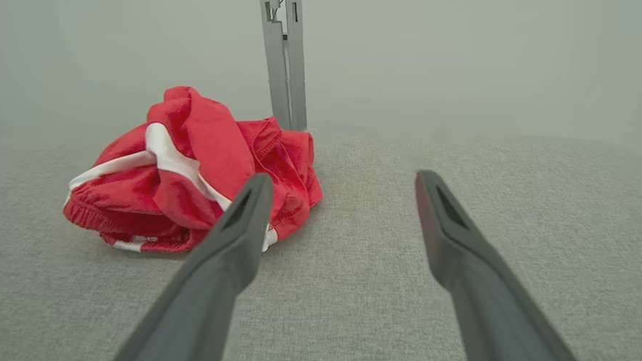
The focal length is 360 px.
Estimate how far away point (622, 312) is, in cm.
23.2
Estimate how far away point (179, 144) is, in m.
0.264
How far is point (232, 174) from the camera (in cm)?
25.0
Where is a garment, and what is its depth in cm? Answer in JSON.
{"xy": [162, 183], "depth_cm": 24.0}
